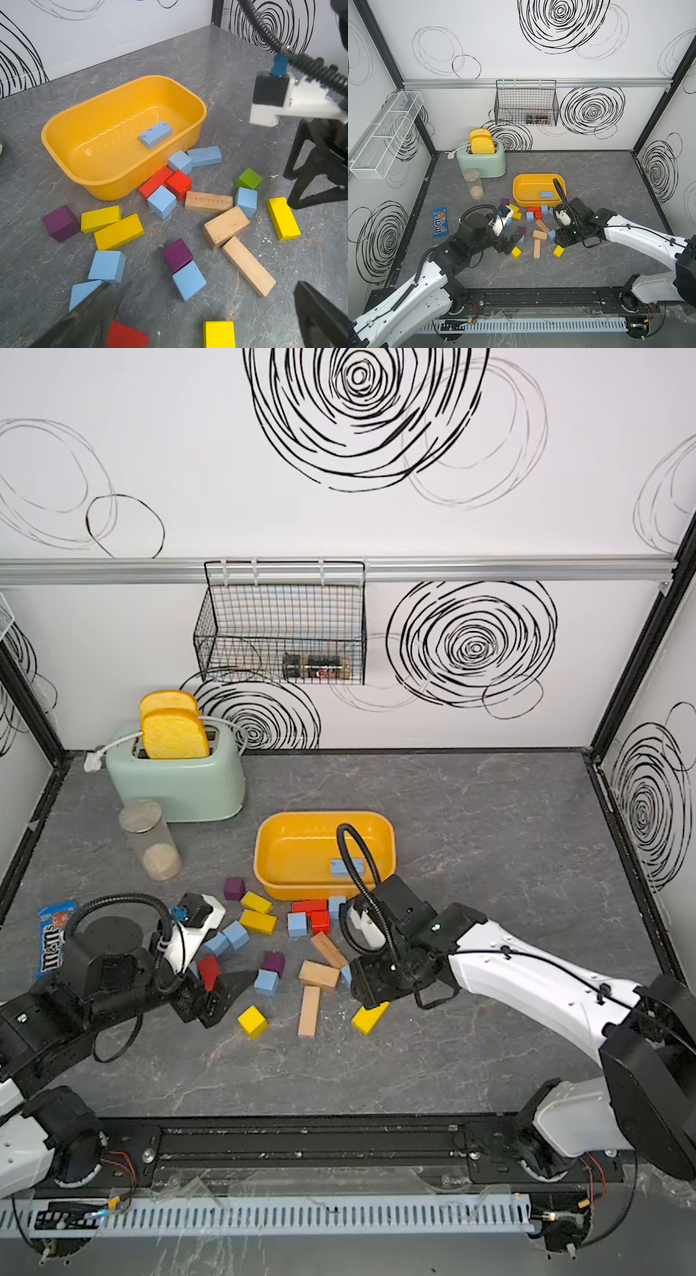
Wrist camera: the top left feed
**Question:** Test item: indicate whether the yellow tub located at (113, 183) is located left or right of the gripper.
Options: right | left
**Answer:** left

**Question:** i need the depth for the yellow tub located at (113, 183)
Options: 140 mm | 255 mm
**Answer:** 255 mm

